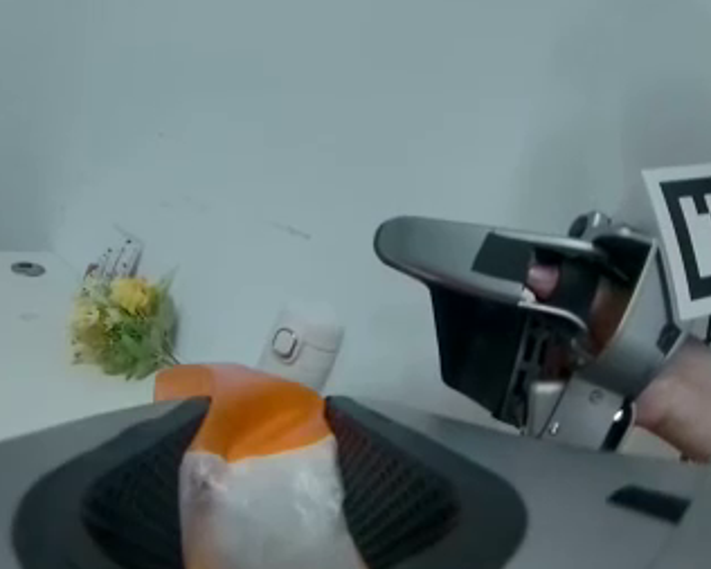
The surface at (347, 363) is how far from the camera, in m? Approximately 0.397 m.
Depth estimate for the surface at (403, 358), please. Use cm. 38.1 cm from the camera.
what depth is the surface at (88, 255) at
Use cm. 48.7 cm, roughly.
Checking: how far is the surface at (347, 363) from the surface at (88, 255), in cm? 49.2 cm
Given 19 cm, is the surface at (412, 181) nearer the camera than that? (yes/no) no
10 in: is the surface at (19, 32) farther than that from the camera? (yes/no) yes
